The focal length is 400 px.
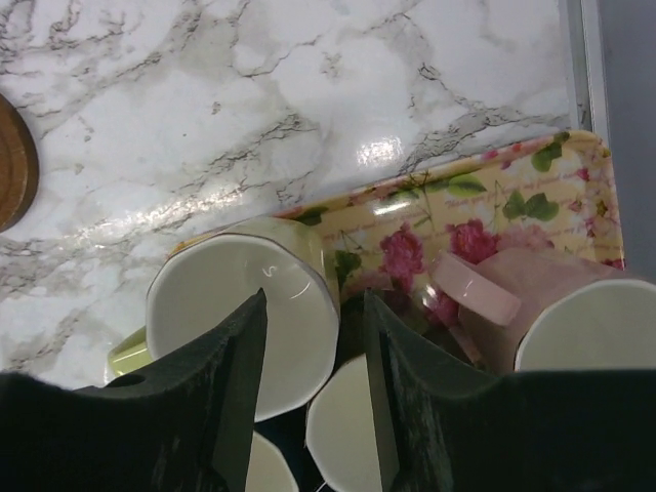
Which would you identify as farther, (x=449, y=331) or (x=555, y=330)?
(x=449, y=331)

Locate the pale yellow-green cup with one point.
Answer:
(220, 309)

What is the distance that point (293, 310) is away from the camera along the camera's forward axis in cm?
17.6

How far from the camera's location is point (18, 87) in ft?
0.843

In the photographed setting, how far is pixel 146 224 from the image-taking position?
0.276 meters

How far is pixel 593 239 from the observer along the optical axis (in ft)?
0.889

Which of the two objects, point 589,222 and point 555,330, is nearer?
point 555,330

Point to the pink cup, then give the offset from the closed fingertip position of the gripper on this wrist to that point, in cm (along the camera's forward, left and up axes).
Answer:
(533, 297), offset (2.5, -9.4, -0.2)

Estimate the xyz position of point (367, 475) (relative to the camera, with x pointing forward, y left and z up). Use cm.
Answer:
(18.8, -1.7, -10.7)

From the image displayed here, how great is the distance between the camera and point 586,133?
242 mm

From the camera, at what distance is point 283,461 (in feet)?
0.591

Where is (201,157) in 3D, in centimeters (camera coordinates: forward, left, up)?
(26.6, 8.6, 6.0)

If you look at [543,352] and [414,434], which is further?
[543,352]

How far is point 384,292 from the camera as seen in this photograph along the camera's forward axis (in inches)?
10.87

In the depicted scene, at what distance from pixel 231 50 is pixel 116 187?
11.8cm

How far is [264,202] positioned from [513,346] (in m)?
0.175

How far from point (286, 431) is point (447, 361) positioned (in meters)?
0.134

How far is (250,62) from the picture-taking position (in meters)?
0.252

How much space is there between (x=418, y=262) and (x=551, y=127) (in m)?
0.123
